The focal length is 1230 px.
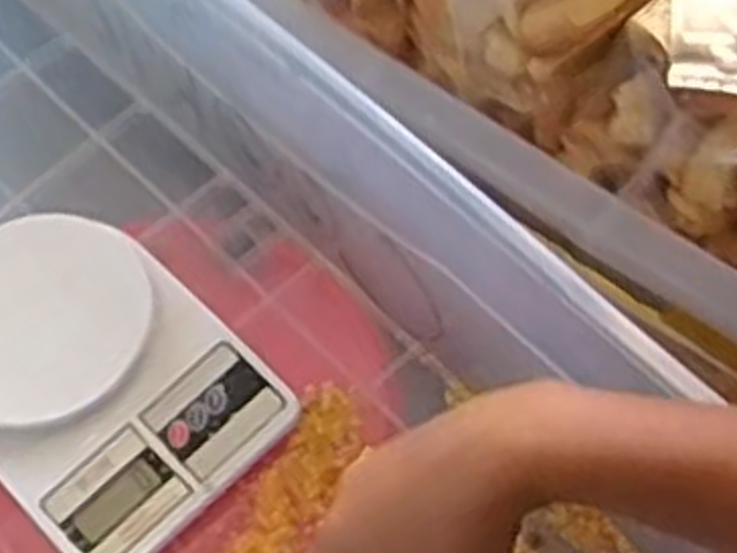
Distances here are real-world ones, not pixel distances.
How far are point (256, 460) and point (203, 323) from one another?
89 millimetres

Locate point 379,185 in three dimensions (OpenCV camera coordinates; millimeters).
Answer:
(6, -46, 624)

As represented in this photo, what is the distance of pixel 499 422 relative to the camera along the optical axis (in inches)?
17.03

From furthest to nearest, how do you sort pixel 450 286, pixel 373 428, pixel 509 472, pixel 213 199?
pixel 213 199, pixel 373 428, pixel 450 286, pixel 509 472

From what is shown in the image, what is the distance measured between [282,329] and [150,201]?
129 mm

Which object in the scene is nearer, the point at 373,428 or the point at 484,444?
the point at 484,444

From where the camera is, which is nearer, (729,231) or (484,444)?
(484,444)

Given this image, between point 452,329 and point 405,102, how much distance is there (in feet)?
0.427

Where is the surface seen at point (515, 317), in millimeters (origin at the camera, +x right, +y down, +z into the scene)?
(72, 20, 603)

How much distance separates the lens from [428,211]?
1.970 feet

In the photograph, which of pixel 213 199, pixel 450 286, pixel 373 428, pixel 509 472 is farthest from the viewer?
pixel 213 199

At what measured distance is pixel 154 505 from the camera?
26.95 inches

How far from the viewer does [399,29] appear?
750mm

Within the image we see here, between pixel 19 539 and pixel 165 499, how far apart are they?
0.095 meters

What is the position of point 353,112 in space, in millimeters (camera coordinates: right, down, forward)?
(-8, -81, 606)

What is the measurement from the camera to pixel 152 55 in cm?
77.2

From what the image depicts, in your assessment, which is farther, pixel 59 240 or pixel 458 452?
pixel 59 240

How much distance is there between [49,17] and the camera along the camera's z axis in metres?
0.885

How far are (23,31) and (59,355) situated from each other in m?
0.290

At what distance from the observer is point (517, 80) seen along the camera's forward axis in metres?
0.702

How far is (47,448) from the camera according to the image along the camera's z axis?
69.6cm

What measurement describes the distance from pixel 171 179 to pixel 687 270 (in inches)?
13.94

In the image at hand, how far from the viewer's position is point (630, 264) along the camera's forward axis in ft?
2.139
